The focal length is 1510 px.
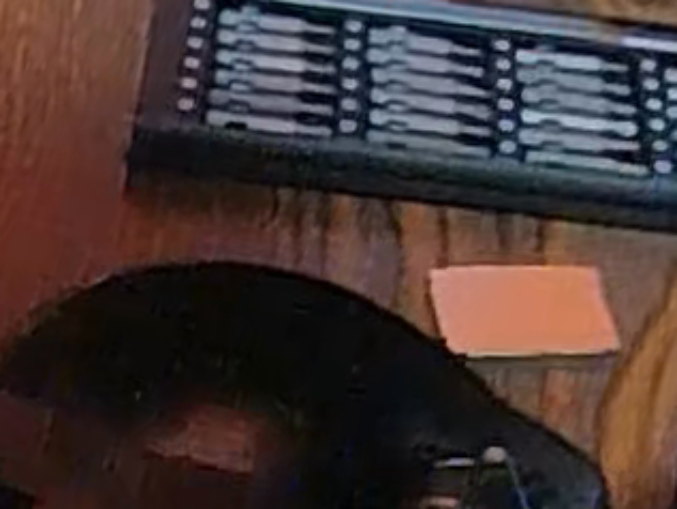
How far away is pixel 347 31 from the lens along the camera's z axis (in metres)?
0.339

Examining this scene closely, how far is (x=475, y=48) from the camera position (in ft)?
1.110

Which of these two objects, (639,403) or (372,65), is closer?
(639,403)

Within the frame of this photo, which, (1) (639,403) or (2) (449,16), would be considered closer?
(1) (639,403)

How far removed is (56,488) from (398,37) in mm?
143

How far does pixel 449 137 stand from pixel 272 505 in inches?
4.36

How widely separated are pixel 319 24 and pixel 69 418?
131 millimetres

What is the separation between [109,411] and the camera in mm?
241

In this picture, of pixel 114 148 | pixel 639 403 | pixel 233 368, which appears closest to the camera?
pixel 233 368

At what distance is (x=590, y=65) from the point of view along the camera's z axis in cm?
33.9

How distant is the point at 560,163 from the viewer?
1.057 feet

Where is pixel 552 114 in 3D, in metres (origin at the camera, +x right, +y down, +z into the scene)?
(0.047, -0.030, 0.330)

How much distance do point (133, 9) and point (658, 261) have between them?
0.134 m

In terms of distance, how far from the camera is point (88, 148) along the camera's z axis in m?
0.330

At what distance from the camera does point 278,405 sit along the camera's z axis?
0.240m

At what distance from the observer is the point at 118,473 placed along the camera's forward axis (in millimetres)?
242

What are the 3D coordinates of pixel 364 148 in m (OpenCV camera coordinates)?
(0.005, -0.022, 0.320)

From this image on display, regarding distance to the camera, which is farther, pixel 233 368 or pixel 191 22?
pixel 191 22

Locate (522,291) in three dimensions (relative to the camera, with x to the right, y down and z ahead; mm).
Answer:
(37, 8, 305)

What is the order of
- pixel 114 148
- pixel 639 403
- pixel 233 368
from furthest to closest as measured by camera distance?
pixel 114 148
pixel 639 403
pixel 233 368

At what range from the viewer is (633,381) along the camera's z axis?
0.301 m

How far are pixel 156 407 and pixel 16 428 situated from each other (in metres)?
0.023
